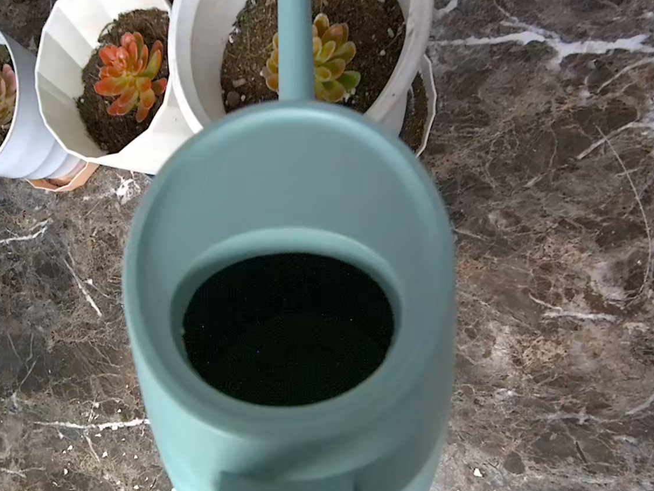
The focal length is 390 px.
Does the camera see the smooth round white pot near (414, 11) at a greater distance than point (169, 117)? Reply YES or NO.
NO
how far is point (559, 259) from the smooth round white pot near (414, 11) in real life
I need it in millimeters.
The segment joining the smooth round white pot near (414, 11) and point (559, 259) has a length of 219 mm.
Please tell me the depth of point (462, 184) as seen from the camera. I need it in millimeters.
Point (462, 184) has a depth from the camera of 365 mm.
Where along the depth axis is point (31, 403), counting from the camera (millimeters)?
Point (31, 403) is at a depth of 448 mm.
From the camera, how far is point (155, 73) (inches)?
The distance from the camera to point (155, 73) is 13 in.
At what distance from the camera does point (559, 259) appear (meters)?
The camera is separated from point (559, 259) by 0.34 m.
